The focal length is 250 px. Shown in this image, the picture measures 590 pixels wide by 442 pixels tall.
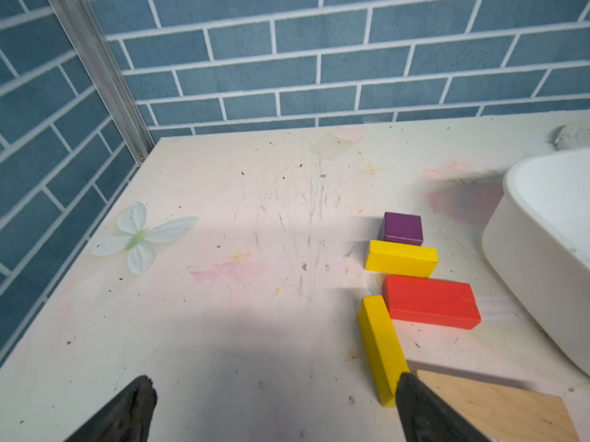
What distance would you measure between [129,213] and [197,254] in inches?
4.89

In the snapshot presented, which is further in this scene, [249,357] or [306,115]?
[306,115]

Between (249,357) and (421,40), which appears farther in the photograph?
(421,40)

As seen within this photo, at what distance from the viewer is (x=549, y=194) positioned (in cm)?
22.8

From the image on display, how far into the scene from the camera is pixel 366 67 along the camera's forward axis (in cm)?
37.3

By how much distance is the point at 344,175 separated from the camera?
315 millimetres

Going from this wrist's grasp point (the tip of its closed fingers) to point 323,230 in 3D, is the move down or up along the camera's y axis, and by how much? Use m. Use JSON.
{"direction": "up", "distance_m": 0.046}

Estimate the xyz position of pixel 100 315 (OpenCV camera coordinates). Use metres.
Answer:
(-0.171, 0.077, 0.198)

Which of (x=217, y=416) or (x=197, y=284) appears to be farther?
(x=197, y=284)

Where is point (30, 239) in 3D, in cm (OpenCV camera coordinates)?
(-30.8, 2.0, 26.0)

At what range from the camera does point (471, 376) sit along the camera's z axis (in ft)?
0.547

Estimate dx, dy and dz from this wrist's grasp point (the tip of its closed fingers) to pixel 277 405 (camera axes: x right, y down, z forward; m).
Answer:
(-0.003, 0.056, 0.062)

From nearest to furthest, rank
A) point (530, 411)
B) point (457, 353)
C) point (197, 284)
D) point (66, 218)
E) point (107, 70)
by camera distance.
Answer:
point (530, 411), point (457, 353), point (197, 284), point (66, 218), point (107, 70)

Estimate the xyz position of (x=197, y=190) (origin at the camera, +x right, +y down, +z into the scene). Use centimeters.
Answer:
(-12.7, -3.5, 30.9)

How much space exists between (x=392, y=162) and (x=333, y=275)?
0.179 m

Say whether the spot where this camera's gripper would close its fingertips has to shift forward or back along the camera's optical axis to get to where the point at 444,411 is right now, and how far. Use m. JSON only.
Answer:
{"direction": "back", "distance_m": 0.021}

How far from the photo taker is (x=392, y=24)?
0.341m

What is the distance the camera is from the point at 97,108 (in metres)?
0.356

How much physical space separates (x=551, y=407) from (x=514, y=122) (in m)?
0.357

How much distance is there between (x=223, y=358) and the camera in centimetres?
17.2

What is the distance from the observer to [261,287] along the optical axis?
0.212m

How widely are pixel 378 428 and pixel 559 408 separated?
0.328ft

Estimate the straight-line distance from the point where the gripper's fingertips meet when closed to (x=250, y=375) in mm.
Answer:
89

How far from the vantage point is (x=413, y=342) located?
0.594 feet

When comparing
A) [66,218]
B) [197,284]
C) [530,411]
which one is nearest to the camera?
[530,411]

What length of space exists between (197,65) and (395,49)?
27.9 cm

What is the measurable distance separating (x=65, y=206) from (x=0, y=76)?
0.456 feet
